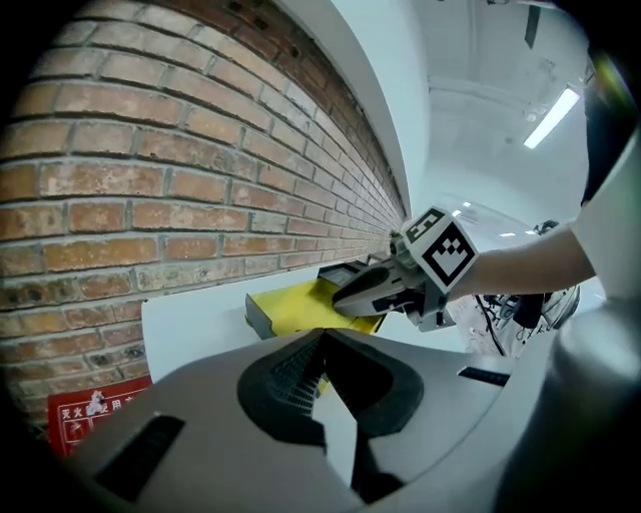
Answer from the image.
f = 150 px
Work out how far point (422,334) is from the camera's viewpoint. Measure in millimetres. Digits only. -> 345
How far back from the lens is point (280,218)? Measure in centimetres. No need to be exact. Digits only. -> 41
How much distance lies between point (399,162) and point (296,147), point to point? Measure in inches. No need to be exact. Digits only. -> 30
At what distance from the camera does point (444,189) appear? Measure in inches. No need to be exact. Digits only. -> 92
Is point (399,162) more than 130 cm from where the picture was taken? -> No
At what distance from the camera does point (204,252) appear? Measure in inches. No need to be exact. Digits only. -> 11
